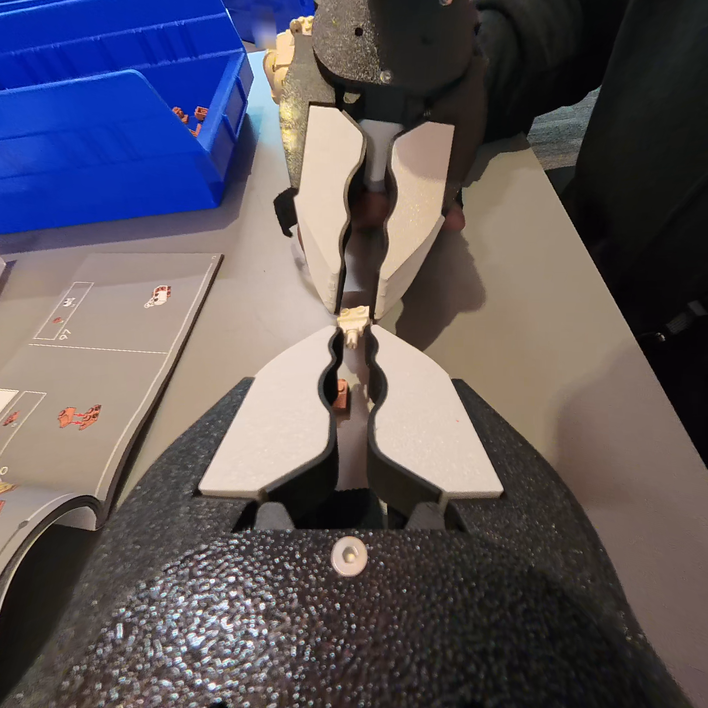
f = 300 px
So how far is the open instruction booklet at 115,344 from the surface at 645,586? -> 318 mm
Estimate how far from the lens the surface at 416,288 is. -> 208 mm
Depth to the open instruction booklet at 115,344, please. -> 210 mm
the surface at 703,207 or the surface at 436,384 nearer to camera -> the surface at 436,384
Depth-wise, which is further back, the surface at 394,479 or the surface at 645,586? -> the surface at 645,586
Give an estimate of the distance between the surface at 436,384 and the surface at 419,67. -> 141 mm
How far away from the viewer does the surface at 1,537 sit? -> 123 mm
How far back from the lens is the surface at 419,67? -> 131 mm
